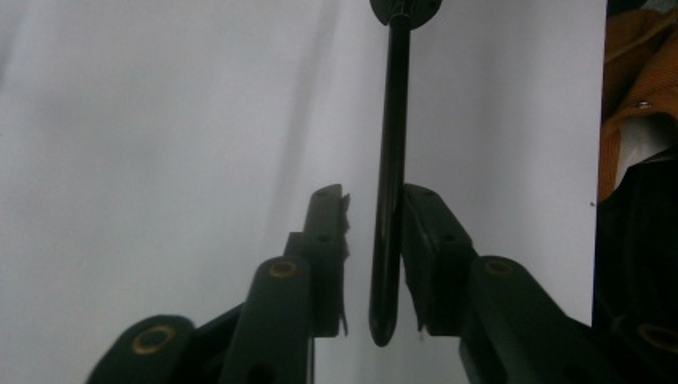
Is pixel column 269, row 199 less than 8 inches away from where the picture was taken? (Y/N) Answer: Y
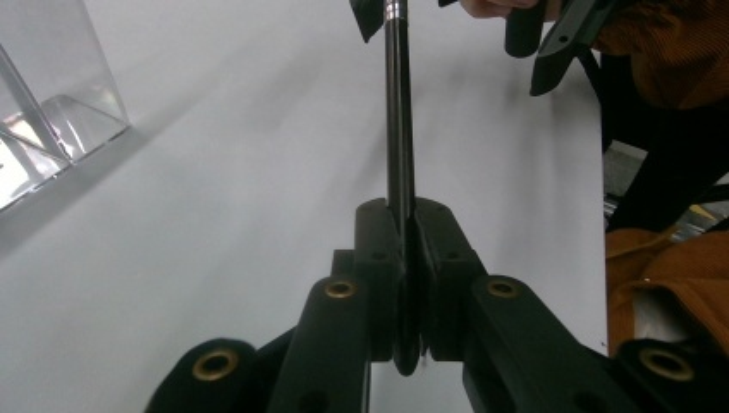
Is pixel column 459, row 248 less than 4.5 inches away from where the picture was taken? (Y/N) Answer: Y
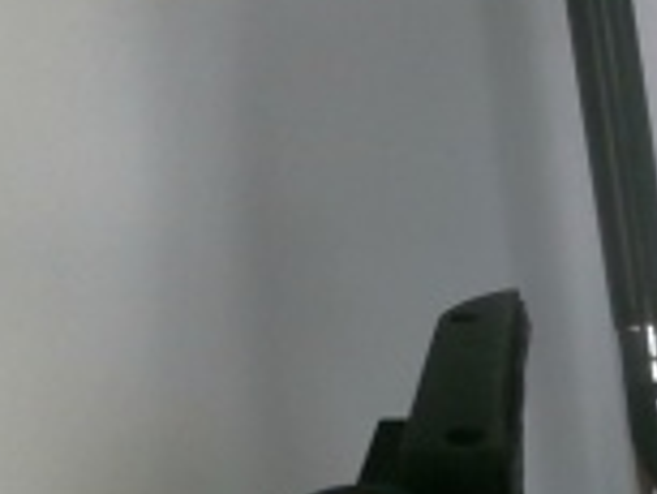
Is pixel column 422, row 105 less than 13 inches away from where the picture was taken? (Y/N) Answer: Y
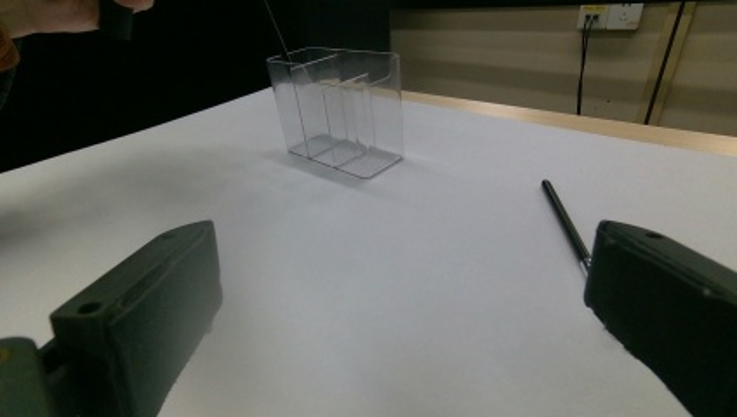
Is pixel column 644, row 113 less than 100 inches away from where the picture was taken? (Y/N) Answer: Y
